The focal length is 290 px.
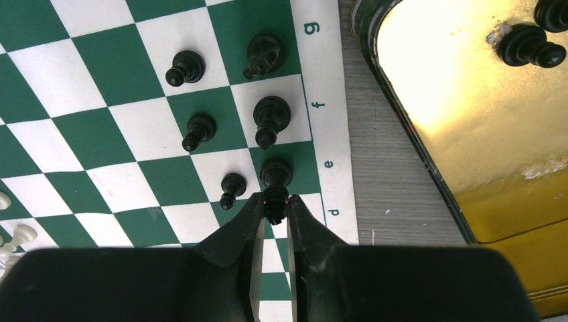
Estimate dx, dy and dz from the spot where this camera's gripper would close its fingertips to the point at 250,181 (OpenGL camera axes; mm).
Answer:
(-16, 7, -33)

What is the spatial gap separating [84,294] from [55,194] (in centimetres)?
22.8

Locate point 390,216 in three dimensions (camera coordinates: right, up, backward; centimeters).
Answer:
(7.1, -3.3, -18.6)

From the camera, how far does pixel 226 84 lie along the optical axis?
0.492 feet

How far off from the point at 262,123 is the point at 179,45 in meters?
0.056

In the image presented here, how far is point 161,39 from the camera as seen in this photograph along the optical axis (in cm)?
14.1

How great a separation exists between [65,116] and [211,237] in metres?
0.143

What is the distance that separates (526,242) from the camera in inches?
6.80

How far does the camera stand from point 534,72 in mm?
128

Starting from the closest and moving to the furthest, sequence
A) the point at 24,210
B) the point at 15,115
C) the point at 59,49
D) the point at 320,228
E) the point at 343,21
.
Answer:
the point at 320,228
the point at 343,21
the point at 59,49
the point at 15,115
the point at 24,210

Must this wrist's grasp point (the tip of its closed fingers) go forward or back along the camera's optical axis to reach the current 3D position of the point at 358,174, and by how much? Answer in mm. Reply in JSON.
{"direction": "forward", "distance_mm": 23}

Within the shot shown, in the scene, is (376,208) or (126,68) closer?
(126,68)

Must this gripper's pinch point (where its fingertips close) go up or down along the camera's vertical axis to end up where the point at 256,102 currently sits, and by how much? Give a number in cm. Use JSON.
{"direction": "up", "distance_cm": 5.1}

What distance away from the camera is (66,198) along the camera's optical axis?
20.9 cm

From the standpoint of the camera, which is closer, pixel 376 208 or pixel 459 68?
pixel 459 68

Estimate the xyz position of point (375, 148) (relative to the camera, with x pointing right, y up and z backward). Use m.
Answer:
(0.053, 0.009, -0.161)

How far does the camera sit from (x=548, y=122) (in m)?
0.139

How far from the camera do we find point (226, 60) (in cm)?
14.3

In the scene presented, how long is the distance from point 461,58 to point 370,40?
0.244ft

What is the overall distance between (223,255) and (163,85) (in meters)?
0.114

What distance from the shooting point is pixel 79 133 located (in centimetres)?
17.7

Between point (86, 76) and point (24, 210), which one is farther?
point (24, 210)

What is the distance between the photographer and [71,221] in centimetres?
22.3

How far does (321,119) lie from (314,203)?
0.058m

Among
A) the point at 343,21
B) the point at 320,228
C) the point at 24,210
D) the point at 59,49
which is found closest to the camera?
the point at 320,228

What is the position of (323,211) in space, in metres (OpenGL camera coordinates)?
(0.028, -0.031, -0.189)

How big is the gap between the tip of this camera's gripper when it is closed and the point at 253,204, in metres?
0.027
